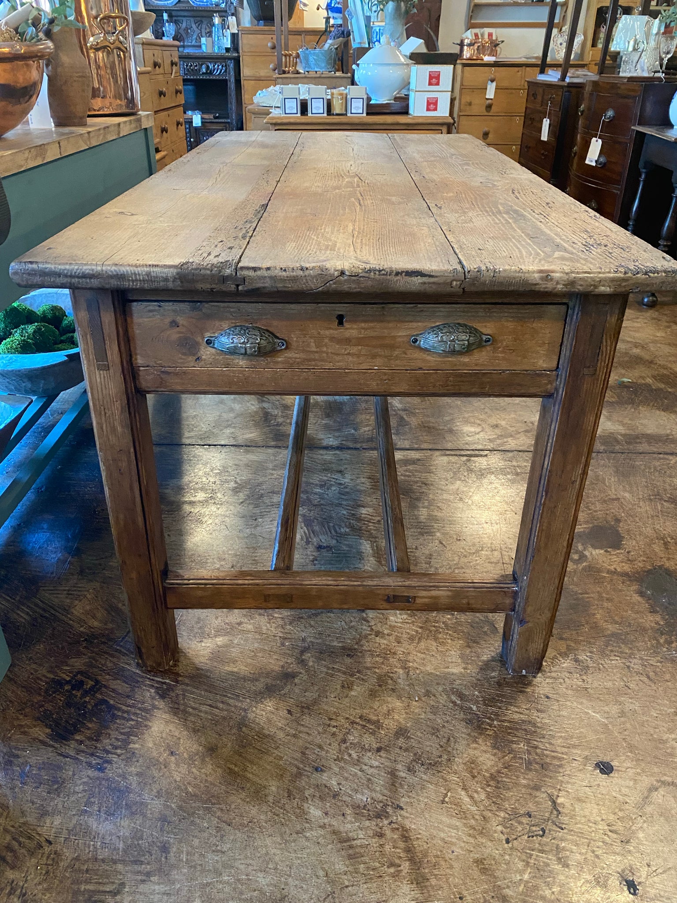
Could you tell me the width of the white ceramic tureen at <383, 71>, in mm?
275mm

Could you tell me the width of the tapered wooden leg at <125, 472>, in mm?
104mm

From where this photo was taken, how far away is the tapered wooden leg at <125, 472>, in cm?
187.8cm

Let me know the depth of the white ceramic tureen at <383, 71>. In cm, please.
379.8cm

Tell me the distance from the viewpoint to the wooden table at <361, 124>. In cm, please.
370.8cm

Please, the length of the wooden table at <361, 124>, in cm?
78.6cm

